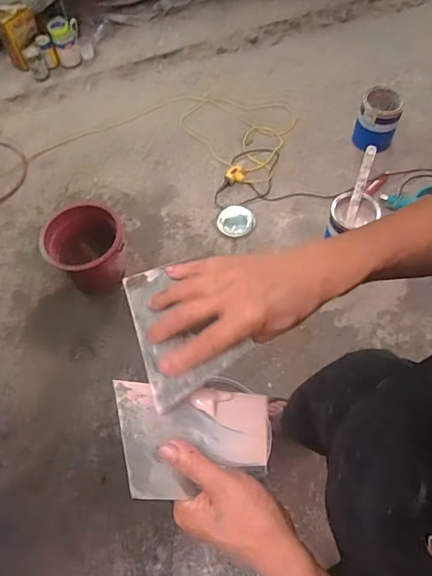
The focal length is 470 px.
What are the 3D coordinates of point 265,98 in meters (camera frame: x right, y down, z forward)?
(0.232, -0.880, 2.165)

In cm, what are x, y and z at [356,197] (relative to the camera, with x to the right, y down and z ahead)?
(48.3, -31.2, 160.9)

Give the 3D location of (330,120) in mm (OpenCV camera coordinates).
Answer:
(529, -776, 2157)

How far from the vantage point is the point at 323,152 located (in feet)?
6.720

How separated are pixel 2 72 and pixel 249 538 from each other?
2429 mm

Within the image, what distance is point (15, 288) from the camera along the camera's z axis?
1680mm

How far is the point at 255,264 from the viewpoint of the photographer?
1.344 feet

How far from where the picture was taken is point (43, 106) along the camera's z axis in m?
2.115

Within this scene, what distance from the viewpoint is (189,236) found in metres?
1.779

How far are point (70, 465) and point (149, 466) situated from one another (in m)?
1.116

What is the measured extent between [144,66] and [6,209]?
987mm

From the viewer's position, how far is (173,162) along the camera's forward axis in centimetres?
195.4

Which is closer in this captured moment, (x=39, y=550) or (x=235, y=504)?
(x=235, y=504)

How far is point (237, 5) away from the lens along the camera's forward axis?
247.0 cm

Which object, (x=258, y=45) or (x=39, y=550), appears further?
(x=258, y=45)

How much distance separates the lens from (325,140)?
209.1 cm

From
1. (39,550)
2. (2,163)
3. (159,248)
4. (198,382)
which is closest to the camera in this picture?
(198,382)

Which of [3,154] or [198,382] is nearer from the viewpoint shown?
[198,382]

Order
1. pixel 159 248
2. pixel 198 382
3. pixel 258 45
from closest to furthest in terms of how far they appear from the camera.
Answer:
pixel 198 382, pixel 159 248, pixel 258 45

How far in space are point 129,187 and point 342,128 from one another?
1.014m

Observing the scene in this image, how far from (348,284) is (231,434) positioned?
0.170 m

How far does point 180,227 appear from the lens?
179.7 centimetres

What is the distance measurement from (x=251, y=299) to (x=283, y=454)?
1064 mm
